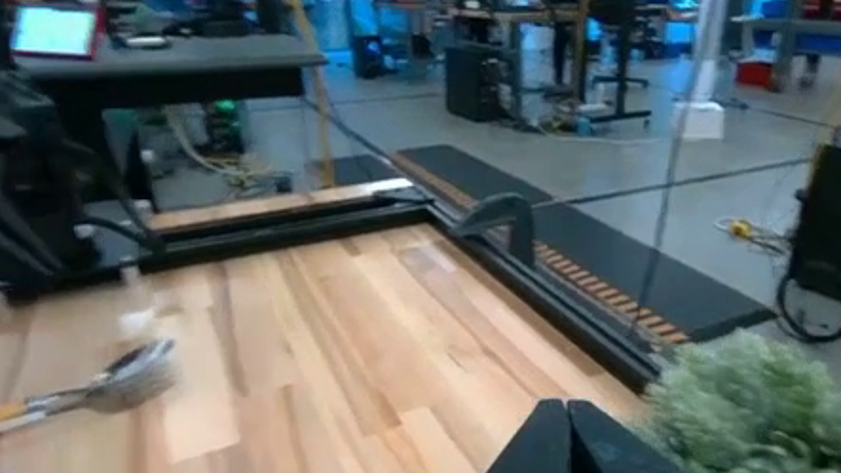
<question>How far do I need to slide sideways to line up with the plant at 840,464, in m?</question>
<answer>Probably 0.097 m to the right.</answer>
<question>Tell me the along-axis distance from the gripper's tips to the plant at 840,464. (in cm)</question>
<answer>7.5 cm more.</answer>
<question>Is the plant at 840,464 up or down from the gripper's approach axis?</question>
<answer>Shift down.</answer>
